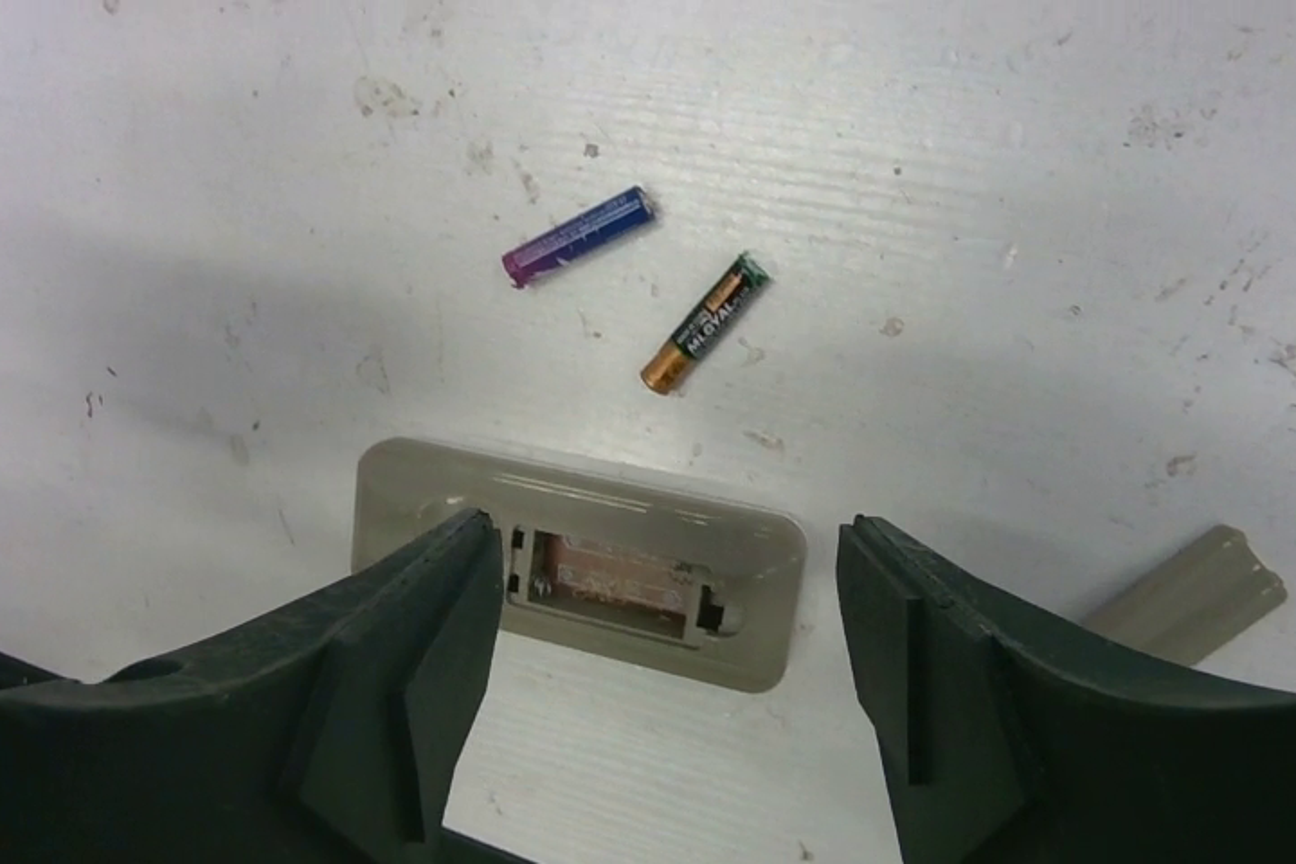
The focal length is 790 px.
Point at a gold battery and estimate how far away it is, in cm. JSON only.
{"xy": [704, 323], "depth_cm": 20.5}
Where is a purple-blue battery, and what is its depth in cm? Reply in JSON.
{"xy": [578, 236], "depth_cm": 20.9}
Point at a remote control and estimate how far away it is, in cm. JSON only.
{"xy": [620, 571], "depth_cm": 21.4}
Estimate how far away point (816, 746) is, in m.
0.225
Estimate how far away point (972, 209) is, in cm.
19.4
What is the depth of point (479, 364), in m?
0.232
